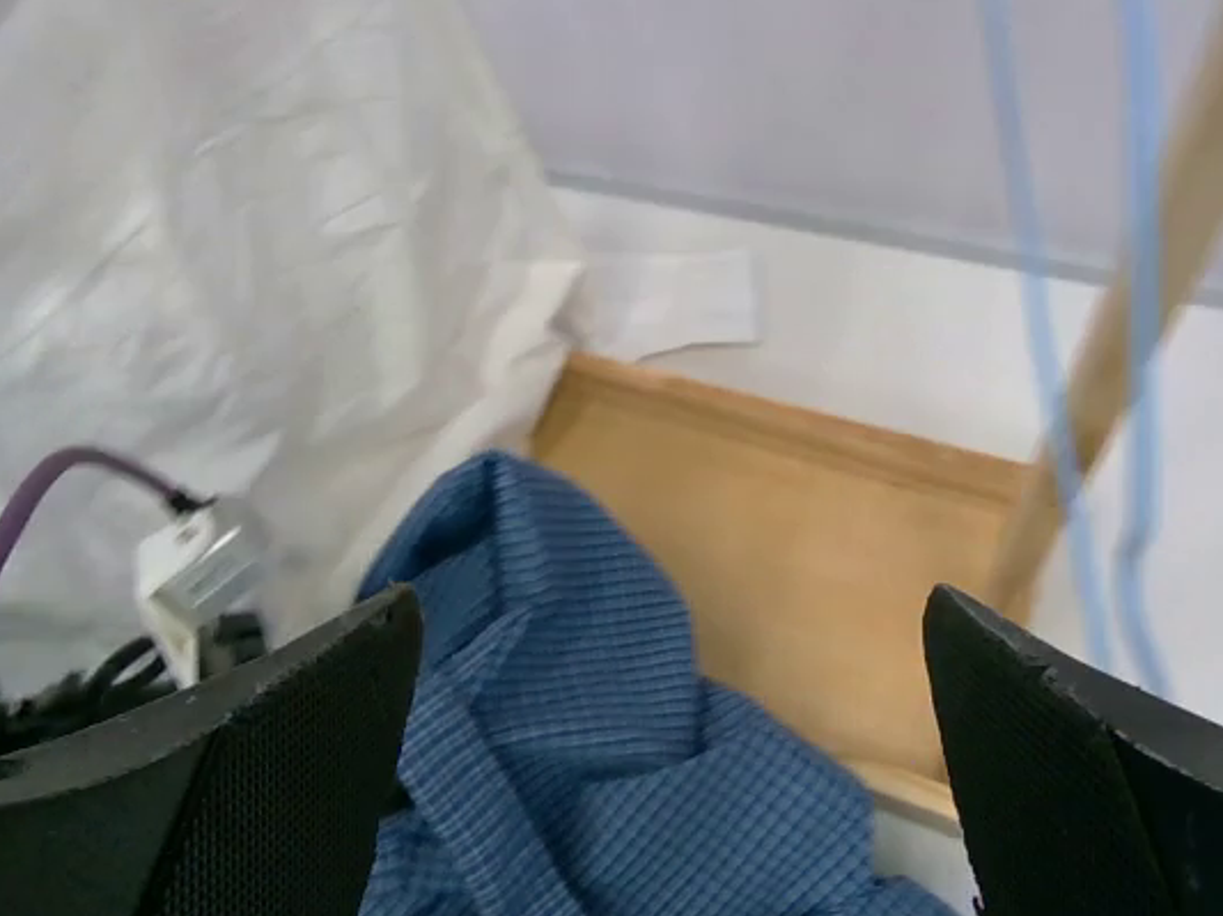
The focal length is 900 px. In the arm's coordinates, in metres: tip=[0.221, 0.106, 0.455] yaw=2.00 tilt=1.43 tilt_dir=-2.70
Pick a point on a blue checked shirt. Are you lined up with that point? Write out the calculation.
Blue checked shirt: at (622, 848)
Going straight down, the gripper lands at: (748, 893)
Gap right in the picture ≈ -0.061 m
Gap up in the picture ≈ 0.018 m
Picture right, in the arm's axes = (cos(yaw), sin(yaw)) = (cos(2.00), sin(2.00)) = (-0.416, 0.909)
Picture up, in the arm's axes = (-sin(yaw), cos(yaw)) = (-0.909, -0.416)
Move = gap right * picture right + gap up * picture up = -0.061 * (-0.416, 0.909) + 0.018 * (-0.909, -0.416) = (0.009, -0.063) m
Target = tip + move = (0.221, 0.106) + (0.009, -0.063) = (0.230, 0.043) m
Distance to move = sqrt(0.009^2 + (-0.063)^2) = 0.064 m
Lined up (within 0.02 m)? 0.064 >= 0.02, so no
